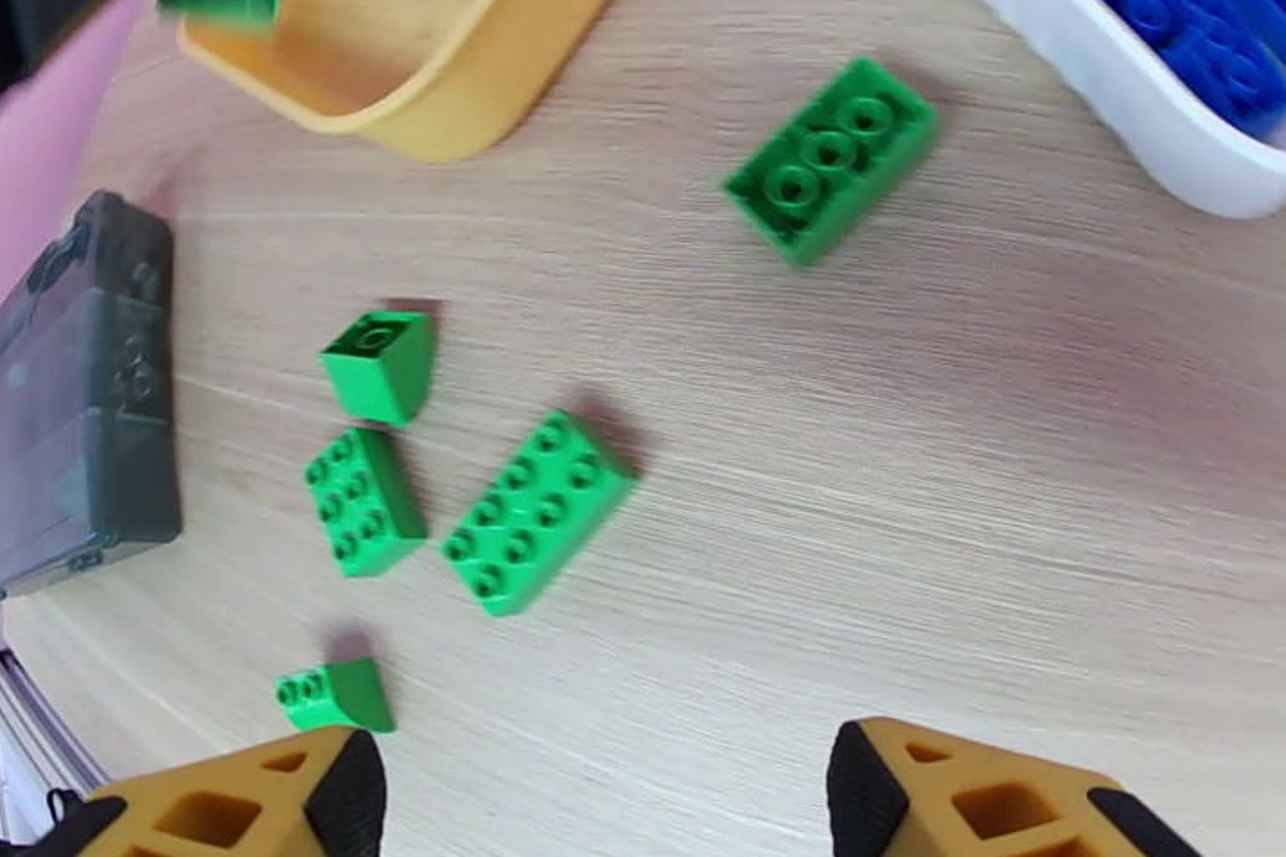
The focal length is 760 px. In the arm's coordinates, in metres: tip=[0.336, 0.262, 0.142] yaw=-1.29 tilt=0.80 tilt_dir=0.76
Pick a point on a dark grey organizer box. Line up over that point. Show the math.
Dark grey organizer box: at (69, 390)
Where the gripper would land: (800, 647)
Gap right in the image ≈ -0.344 m
Gap up in the image ≈ 0.101 m
Image right, in the arm's axes = (cos(yaw), sin(yaw)) = (cos(-1.29), sin(-1.29)) = (0.277, -0.961)
Image up, in the arm's axes = (-sin(yaw), cos(yaw)) = (0.961, 0.277)
Move = gap right × image right + gap up × image up = -0.344 × (0.277, -0.961) + 0.101 × (0.961, 0.277) = (0.002, 0.359) m
Target = tip + move = (0.336, 0.262) + (0.002, 0.359) = (0.338, 0.621) m
Distance to move = √(0.002² + 0.359²) = 0.359 m
Lined up before the move (within 0.02 m)? 0.359 ≥ 0.02, so no
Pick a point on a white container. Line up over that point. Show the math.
White container: at (1076, 22)
Where the gripper would land: (800, 647)
Gap right in the image ≈ 0.102 m
Gap up in the image ≈ 0.152 m
Image right, in the arm's axes = (cos(yaw), sin(yaw)) = (cos(-1.29), sin(-1.29)) = (0.277, -0.961)
Image up, in the arm's axes = (-sin(yaw), cos(yaw)) = (0.961, 0.277)
Move = gap right × image right + gap up × image up = 0.102 × (0.277, -0.961) + 0.152 × (0.961, 0.277) = (0.174, -0.056) m
Target = tip + move = (0.336, 0.262) + (0.174, -0.056) = (0.510, 0.206) m
Distance to move = √(0.174² + (-0.056)²) = 0.183 m
Lined up before the move (within 0.02 m)? 0.183 ≥ 0.02, so no
